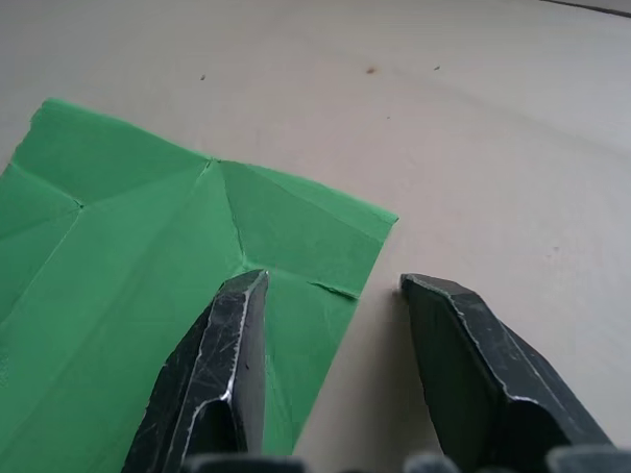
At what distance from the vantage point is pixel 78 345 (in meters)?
0.111

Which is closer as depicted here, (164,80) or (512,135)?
(512,135)

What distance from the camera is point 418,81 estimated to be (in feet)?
0.497

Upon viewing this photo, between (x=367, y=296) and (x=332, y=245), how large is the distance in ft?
0.057

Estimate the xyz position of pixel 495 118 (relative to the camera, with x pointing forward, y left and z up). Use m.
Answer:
(0.135, -0.059, 0.039)

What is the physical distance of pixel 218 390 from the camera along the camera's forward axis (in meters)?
0.060

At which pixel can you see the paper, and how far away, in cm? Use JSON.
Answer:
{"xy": [131, 279], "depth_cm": 12.1}

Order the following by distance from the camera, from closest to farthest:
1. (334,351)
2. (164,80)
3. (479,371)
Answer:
(479,371) → (334,351) → (164,80)

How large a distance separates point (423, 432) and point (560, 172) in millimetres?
84

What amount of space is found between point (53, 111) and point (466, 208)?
17.0 centimetres

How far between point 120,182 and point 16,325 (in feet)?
0.180

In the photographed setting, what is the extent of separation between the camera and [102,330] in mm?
112

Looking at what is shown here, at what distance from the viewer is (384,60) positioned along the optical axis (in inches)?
6.37

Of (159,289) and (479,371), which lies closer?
(479,371)

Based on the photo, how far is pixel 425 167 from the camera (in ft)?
0.424

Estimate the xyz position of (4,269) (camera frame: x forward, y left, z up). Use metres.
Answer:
(0.131, 0.102, -0.011)

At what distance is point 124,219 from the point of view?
134 mm

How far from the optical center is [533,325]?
99 mm
